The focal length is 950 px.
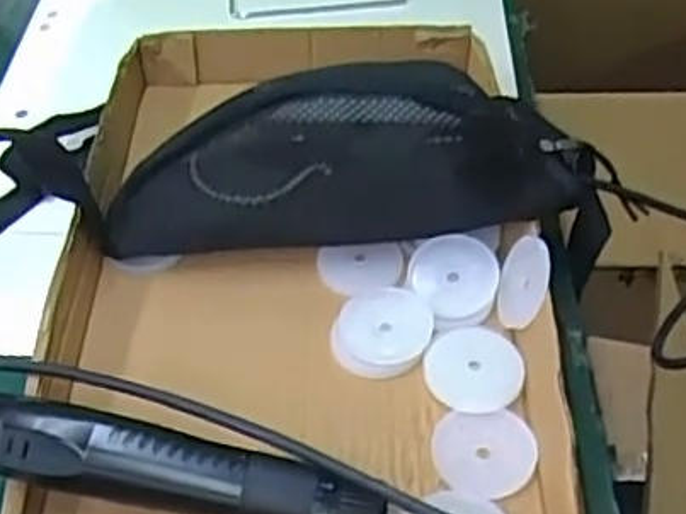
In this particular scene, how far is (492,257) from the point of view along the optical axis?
0.546m

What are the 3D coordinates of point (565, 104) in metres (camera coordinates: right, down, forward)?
(0.242, -0.166, 1.028)

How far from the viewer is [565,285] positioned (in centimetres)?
57.3

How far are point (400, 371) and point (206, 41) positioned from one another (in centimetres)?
30.4

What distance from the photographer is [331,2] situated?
0.770 m

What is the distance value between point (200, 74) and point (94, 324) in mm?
229

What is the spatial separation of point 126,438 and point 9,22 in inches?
20.06

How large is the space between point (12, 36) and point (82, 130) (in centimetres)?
22.6

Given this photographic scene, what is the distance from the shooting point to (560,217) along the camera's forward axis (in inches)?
21.70

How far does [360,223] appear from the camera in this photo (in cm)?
53.9

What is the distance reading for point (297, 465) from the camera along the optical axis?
0.430 meters

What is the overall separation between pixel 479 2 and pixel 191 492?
1.695ft

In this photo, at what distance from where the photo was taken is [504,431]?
1.570 feet

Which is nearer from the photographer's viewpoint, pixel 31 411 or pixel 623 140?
pixel 31 411

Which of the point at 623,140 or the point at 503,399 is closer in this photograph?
the point at 503,399

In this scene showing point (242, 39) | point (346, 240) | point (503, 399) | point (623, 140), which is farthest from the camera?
point (623, 140)

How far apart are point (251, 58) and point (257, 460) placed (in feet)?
1.166

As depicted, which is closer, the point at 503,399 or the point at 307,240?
the point at 503,399

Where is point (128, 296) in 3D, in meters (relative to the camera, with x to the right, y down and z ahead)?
(-0.127, 0.024, 0.561)

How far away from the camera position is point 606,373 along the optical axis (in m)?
1.016

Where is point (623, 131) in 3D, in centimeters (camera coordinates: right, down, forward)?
(31.4, -14.0, 105.8)

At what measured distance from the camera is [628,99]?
41.03 inches

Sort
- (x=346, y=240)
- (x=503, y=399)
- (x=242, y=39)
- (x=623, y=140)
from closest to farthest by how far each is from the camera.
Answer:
(x=503, y=399) < (x=346, y=240) < (x=242, y=39) < (x=623, y=140)
